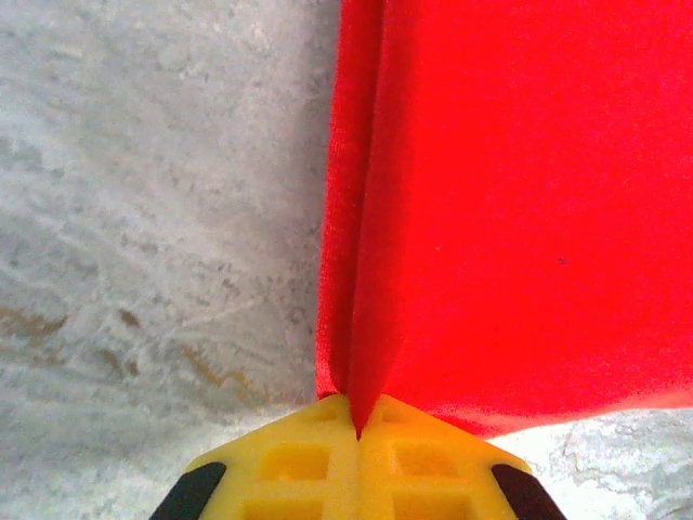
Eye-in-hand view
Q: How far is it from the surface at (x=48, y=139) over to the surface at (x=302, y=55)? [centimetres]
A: 4.5 centimetres
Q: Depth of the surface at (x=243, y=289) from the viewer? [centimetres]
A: 8.8 centimetres
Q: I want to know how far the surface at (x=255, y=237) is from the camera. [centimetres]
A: 8.5 centimetres
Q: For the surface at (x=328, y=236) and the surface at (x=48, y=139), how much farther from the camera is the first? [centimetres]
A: 2.1 centimetres
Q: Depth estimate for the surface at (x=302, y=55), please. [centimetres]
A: 7.8 centimetres
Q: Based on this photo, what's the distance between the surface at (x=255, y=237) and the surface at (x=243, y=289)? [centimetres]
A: 1.1 centimetres
